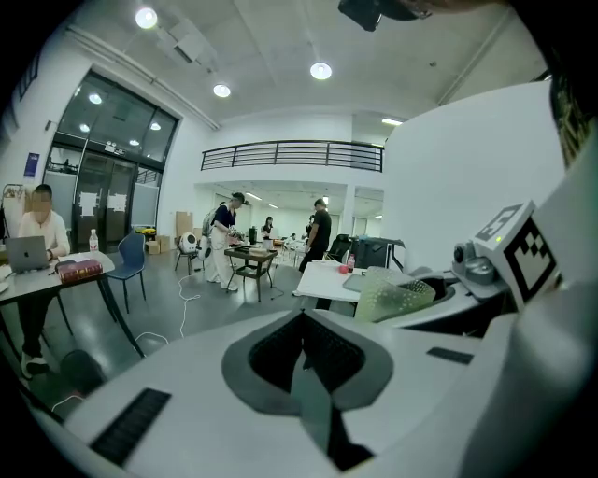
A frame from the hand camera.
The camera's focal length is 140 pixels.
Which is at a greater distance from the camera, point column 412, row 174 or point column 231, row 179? Point column 231, row 179
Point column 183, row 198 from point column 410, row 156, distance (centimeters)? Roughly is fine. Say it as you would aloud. Six hundred forty-five centimetres
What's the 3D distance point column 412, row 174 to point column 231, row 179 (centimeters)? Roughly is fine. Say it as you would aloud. Four hundred seventy-five centimetres
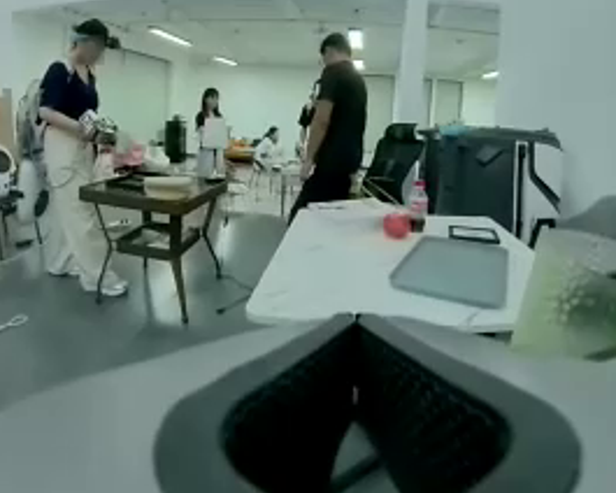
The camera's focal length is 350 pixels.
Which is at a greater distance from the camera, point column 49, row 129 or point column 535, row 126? Point column 535, row 126
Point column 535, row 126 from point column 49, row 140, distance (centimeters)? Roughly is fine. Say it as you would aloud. Three hundred eleven centimetres
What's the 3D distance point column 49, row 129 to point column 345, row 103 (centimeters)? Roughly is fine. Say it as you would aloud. One hundred sixty-six centimetres
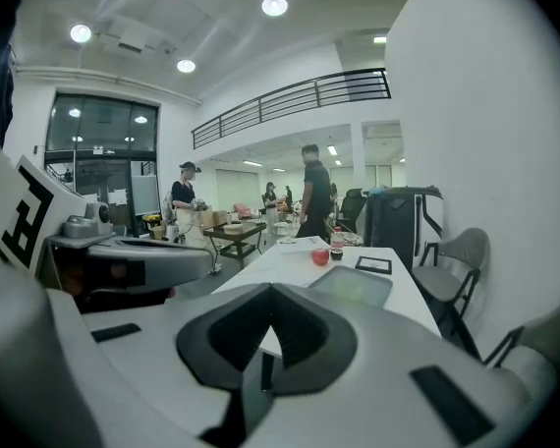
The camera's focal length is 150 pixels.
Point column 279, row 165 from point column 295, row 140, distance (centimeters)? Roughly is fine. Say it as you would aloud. Three hundred twenty-seven centimetres
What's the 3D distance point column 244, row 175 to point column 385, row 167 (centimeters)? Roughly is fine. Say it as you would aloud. Six hundred ninety-eight centimetres
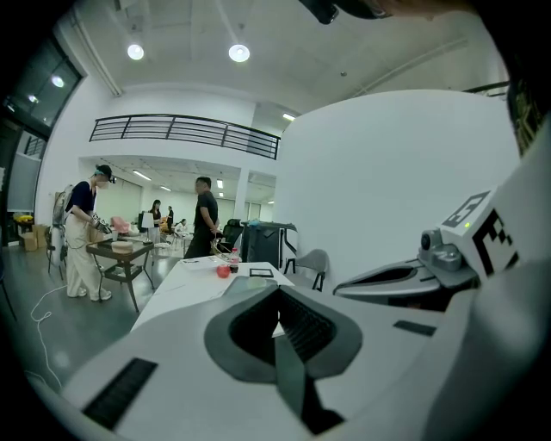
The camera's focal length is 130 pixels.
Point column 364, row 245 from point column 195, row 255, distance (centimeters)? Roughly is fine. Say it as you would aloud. One hundred ninety-two centimetres
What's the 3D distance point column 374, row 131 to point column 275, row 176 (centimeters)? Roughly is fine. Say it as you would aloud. Two hundred sixty-one centimetres
